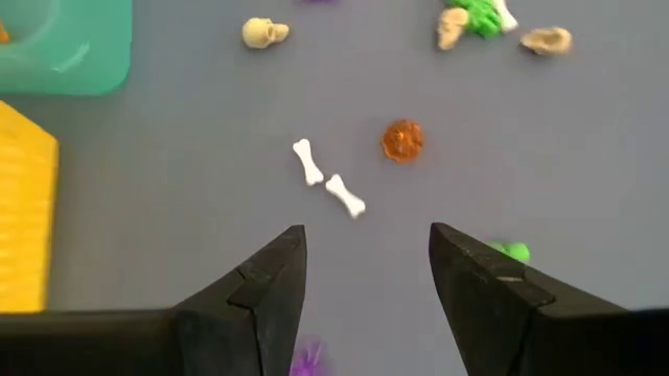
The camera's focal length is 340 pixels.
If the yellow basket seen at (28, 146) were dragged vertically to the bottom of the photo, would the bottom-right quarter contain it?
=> no
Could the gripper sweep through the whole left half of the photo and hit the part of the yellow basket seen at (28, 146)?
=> yes
